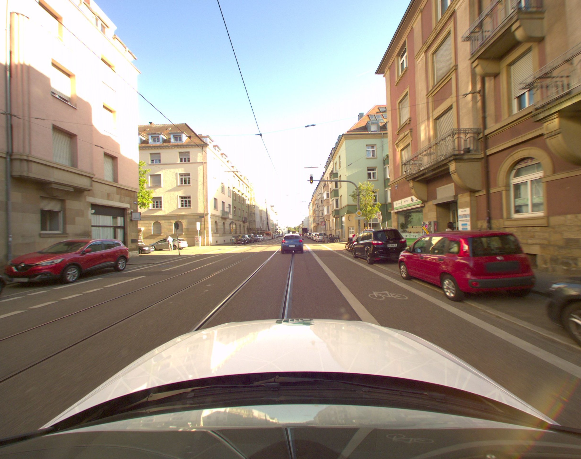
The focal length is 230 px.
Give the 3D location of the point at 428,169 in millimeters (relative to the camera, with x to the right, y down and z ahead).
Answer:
(6484, -2753, 10810)

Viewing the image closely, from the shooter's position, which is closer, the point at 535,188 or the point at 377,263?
the point at 535,188

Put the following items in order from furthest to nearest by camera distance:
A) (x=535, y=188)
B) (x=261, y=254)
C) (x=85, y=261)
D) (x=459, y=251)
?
(x=261, y=254), (x=85, y=261), (x=535, y=188), (x=459, y=251)

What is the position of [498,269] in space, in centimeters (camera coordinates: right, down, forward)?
(428, 81, 472)

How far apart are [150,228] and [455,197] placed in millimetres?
36219

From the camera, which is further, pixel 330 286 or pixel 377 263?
pixel 377 263

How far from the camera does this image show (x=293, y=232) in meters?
17.0

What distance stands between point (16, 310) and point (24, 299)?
1428 mm

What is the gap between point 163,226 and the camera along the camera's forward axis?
3353cm

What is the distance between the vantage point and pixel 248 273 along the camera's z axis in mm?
9105

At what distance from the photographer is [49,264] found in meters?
8.19

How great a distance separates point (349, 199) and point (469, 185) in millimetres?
23834

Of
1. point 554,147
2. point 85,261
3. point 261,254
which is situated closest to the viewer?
point 554,147

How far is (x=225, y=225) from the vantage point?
4112cm

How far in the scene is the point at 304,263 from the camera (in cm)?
1141

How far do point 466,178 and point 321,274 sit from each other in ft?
22.9

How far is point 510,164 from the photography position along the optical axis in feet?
26.2

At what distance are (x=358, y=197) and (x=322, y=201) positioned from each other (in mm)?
32529

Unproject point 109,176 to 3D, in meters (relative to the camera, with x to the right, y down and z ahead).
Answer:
(-12.55, -3.59, 16.12)

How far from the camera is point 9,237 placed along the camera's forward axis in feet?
33.2

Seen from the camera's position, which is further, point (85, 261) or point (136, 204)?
point (136, 204)

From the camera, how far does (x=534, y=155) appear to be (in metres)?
7.16

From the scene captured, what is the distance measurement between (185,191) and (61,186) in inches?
865
